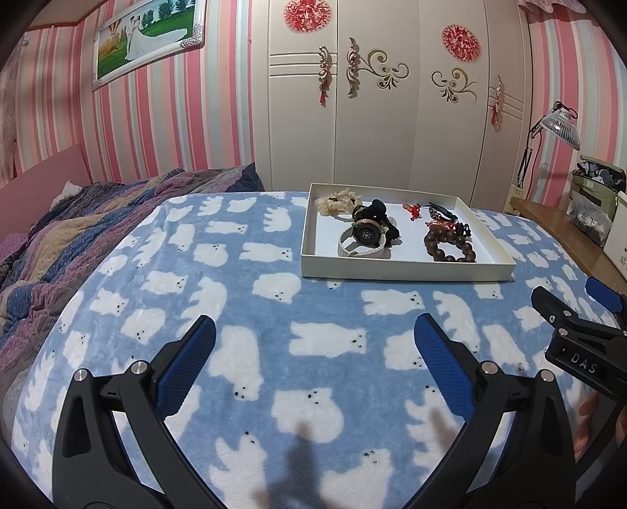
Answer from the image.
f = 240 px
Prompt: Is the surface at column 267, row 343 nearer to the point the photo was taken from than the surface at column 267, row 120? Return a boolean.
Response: true

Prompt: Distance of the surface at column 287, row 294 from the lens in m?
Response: 0.279

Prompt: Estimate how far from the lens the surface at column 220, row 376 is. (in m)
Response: 0.187

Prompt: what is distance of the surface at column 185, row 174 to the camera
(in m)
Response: 1.298

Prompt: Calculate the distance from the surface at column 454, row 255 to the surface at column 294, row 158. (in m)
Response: 0.963

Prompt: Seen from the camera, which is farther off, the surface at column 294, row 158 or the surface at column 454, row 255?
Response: surface at column 294, row 158

